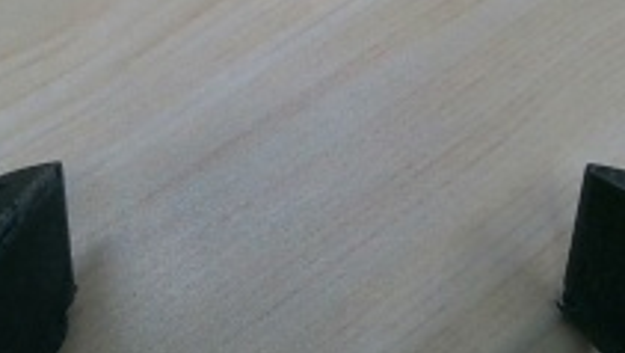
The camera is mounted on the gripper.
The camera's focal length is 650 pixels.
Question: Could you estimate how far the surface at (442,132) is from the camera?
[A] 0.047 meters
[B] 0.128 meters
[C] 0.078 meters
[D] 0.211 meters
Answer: [B]

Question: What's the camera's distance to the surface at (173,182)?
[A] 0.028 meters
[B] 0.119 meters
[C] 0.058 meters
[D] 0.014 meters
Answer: [B]

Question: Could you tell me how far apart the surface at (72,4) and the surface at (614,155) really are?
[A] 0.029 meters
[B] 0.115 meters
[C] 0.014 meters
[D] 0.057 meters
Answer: [B]

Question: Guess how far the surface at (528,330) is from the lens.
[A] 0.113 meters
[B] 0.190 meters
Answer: [A]

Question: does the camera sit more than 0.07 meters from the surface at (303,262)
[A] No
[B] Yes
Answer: [B]

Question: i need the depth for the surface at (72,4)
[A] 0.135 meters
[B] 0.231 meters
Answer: [A]

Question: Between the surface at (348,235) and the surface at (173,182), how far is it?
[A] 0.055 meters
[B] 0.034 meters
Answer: [B]

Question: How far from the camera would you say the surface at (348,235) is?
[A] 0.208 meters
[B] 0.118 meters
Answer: [B]

